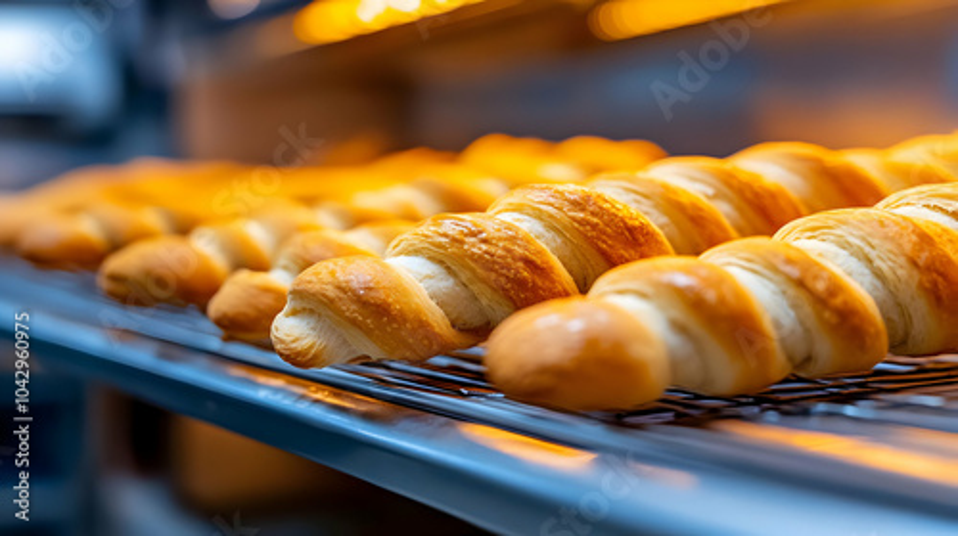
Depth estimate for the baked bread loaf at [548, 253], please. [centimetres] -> Looks like 53.7 cm.
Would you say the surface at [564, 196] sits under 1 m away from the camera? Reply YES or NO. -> YES
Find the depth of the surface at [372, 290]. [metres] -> Depth: 0.520 m.
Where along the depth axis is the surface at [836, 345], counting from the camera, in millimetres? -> It's 480 mm away.
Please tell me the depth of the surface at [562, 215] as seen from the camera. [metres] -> 0.553 m, roughly.
